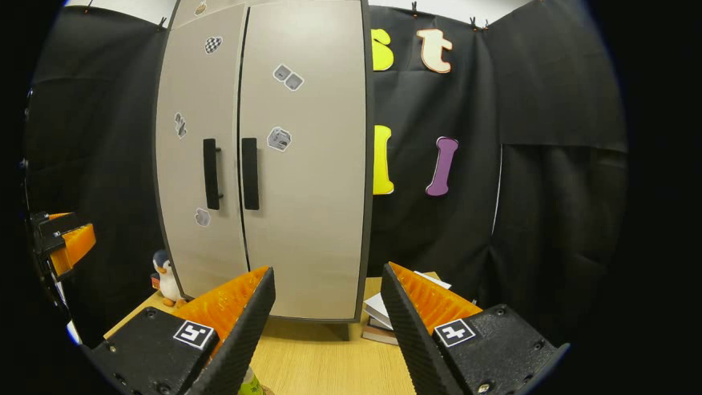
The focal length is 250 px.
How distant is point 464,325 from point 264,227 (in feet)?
1.398

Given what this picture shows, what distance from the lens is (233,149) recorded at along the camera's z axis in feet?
1.333

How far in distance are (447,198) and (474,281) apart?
580 millimetres

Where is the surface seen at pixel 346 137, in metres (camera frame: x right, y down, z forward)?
(-0.006, -0.119, 0.415)

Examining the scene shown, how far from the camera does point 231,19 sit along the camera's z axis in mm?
330

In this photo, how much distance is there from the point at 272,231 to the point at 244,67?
370 mm

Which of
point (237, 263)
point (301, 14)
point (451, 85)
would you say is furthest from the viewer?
point (451, 85)

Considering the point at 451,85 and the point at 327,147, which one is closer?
the point at 327,147

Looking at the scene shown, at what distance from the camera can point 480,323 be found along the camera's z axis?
0.238 ft

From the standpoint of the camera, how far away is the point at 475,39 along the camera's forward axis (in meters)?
0.793

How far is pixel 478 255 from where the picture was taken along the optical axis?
106.1 centimetres

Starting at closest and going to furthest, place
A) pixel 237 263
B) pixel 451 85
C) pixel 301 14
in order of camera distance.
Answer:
pixel 301 14 < pixel 237 263 < pixel 451 85

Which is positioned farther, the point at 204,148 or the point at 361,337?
the point at 361,337

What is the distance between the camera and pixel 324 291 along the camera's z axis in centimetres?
48.8

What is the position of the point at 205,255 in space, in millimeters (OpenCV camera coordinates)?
(-328, 159, 468)

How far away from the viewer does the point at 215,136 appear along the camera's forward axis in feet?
1.312

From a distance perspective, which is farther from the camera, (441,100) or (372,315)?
(441,100)

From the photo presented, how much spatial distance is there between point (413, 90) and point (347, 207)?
0.701 meters

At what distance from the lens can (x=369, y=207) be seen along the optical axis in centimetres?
45.4

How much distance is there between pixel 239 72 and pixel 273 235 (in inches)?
14.61

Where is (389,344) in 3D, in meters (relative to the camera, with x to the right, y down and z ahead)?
(0.125, 0.467, 0.542)

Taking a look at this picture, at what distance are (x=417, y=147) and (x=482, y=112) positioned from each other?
38.8 cm

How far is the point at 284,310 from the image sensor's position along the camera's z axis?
502 mm
